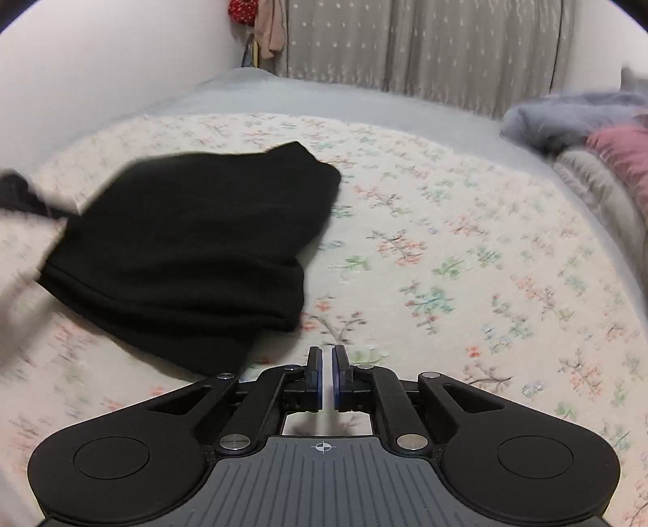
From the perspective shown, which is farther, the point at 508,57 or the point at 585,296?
the point at 508,57

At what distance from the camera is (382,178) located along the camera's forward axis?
353 mm

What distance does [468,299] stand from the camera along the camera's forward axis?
0.211 m

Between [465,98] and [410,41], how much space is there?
546 millimetres

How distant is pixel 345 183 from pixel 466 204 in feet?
0.481

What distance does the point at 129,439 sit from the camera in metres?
0.048

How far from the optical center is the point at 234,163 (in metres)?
0.346

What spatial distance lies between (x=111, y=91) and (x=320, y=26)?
144.0 centimetres

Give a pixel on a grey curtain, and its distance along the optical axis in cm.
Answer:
(425,45), 147.5 cm

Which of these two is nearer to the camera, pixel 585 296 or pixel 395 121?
pixel 585 296

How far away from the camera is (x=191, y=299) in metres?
0.188

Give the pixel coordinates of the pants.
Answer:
[195,247]

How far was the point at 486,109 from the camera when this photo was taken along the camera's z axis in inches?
63.81

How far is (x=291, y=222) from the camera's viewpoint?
26.0 cm

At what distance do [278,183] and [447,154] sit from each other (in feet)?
1.017

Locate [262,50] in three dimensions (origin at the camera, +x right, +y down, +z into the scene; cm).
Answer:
(-49.4, -169.6, 173.5)

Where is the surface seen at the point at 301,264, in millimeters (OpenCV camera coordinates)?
(-21, -10, 239)

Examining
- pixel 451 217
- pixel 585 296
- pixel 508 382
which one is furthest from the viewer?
pixel 451 217

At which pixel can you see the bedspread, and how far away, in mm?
(446,264), 239 mm

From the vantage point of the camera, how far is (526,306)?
20.2 cm
